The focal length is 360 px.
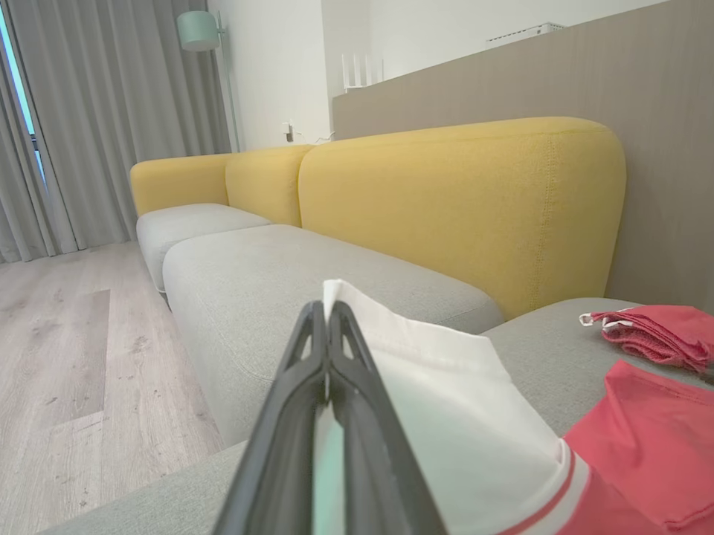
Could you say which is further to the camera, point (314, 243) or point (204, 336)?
point (314, 243)

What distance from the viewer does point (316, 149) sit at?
1.494 metres

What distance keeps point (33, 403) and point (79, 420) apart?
222 mm

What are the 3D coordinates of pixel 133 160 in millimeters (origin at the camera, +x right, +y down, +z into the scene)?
(-1891, -911, 2933)

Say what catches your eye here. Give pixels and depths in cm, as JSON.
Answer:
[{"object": "cloth", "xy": [465, 423], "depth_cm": 12.3}]

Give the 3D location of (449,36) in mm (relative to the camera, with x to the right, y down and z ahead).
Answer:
(363, -915, 1486)

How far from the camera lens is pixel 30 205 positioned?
2578mm

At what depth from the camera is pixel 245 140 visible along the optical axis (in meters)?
2.967

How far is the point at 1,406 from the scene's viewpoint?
3.079ft

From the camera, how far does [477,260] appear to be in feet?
2.779

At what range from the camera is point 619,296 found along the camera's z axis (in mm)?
900

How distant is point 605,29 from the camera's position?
32.90 inches

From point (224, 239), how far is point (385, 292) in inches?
28.98

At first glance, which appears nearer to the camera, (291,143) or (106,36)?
(291,143)

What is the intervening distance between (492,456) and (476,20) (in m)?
1.624

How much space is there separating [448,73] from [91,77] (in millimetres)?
2899

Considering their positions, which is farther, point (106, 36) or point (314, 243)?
point (106, 36)

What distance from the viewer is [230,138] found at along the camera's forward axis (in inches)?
129.62
